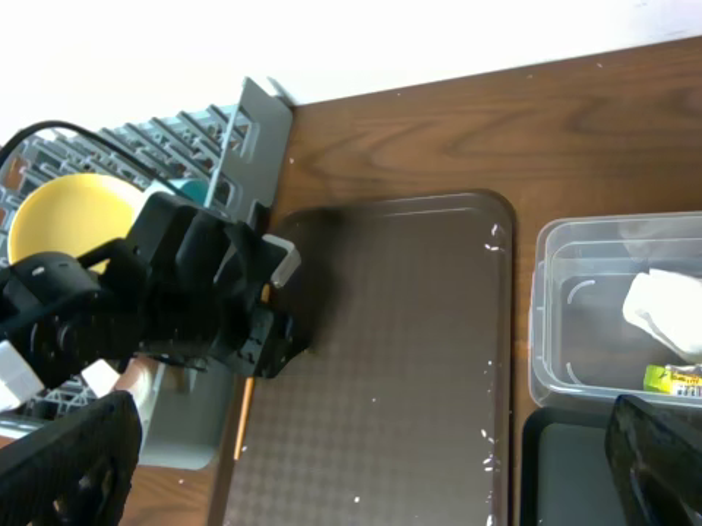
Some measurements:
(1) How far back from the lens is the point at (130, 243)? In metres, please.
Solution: 0.36 metres
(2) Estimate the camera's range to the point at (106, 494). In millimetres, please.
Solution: 87 millimetres
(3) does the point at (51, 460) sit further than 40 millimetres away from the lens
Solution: Yes
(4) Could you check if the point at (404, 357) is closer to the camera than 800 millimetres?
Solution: Yes
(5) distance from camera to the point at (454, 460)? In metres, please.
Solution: 0.42 metres
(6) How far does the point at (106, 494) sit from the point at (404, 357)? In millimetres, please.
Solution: 405 millimetres
